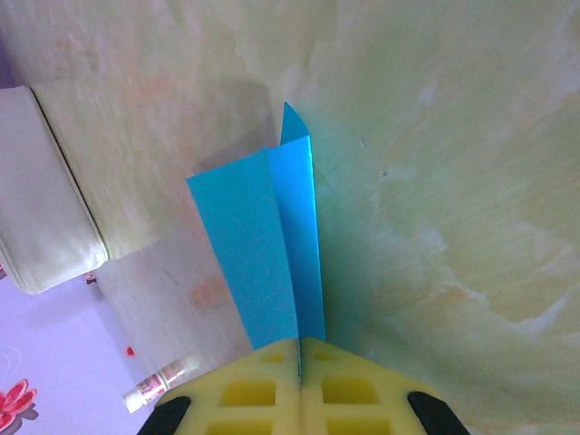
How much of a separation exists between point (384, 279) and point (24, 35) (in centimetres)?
37.7

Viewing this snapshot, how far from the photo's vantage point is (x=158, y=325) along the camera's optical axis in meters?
0.350

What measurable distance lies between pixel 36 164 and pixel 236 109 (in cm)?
37.0

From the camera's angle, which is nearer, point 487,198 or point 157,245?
point 487,198

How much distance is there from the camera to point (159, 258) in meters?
0.248

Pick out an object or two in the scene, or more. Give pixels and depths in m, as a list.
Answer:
- paper (258, 245): 0.119 m

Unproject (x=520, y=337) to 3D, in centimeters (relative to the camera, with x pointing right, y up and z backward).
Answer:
(4.4, -2.3, -6.8)

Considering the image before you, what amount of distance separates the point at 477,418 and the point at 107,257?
17.14 inches

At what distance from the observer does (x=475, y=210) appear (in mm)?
65

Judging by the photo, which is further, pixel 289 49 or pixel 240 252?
pixel 240 252

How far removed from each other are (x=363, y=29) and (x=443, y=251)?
47 mm

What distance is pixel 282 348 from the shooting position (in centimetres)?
8.4

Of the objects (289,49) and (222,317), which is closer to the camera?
(289,49)

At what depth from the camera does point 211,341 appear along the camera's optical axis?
22.7cm

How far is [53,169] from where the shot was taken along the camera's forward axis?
382 millimetres

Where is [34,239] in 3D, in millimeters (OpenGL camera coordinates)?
(-272, -23, -368)

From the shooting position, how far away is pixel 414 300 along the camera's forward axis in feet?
0.277

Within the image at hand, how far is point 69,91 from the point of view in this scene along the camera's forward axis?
26.3cm
